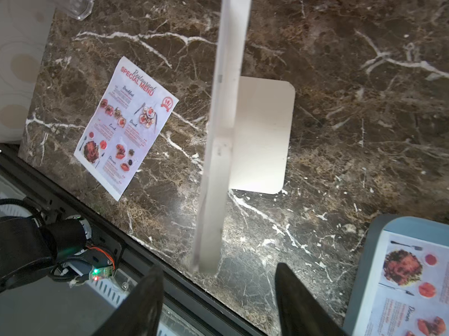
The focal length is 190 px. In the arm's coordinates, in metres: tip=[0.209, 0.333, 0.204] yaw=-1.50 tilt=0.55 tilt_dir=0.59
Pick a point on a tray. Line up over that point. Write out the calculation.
Tray: at (364, 261)
Going straight down, the gripper lands at: (257, 204)
Gap right in the image: about 0.131 m
Gap up in the image: about -0.056 m
Image right, in the arm's axes = (cos(yaw), sin(yaw)) = (cos(-1.50), sin(-1.50)) = (0.071, -0.997)
Image up, in the arm's axes = (-sin(yaw), cos(yaw)) = (0.997, 0.071)
Move = gap right * image right + gap up * image up = 0.131 * (0.071, -0.997) + (-0.056) * (0.997, 0.071) = (-0.047, -0.135) m
New position = tip + move = (0.209, 0.333) + (-0.047, -0.135) = (0.162, 0.198) m
Distance to move = sqrt((-0.047)^2 + (-0.135)^2) = 0.143 m
Lined up to begin with (within 0.02 m)? 0.143 >= 0.02, so no
